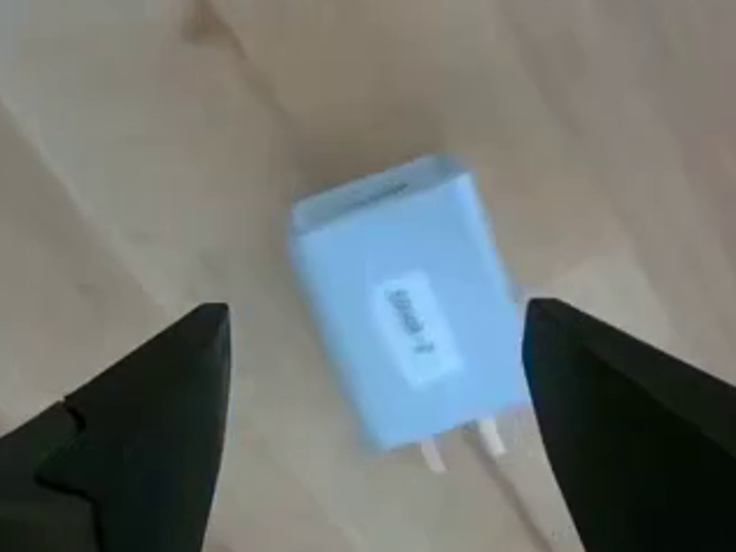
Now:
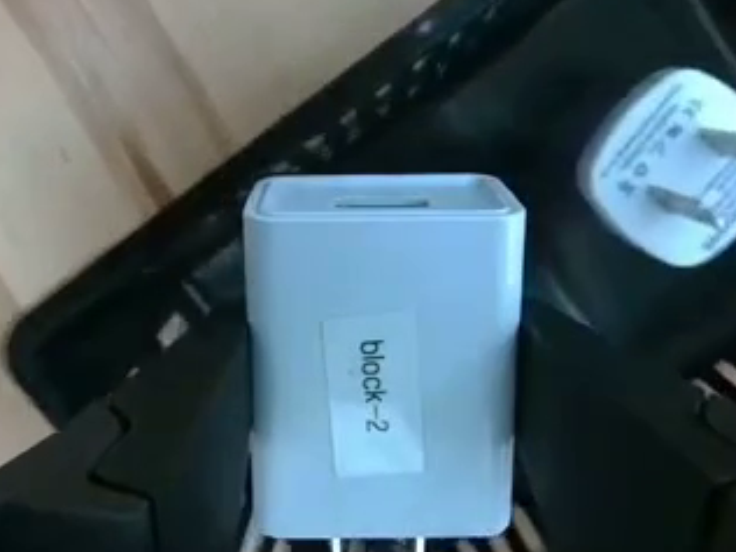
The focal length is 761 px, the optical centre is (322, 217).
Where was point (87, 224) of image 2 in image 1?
out of view
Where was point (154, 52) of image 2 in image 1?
out of view
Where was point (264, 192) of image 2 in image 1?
moved
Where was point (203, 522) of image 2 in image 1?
on the gripper
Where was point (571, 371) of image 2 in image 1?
on the gripper
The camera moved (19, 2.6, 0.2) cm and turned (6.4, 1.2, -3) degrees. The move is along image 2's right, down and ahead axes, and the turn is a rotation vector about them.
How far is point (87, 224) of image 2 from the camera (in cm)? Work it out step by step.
In image 1: out of view, so can't triangulate
Depth by eye ≈ 16.2 cm
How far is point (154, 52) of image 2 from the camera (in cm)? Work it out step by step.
In image 1: out of view, so can't triangulate
Depth by eye ≈ 15.6 cm
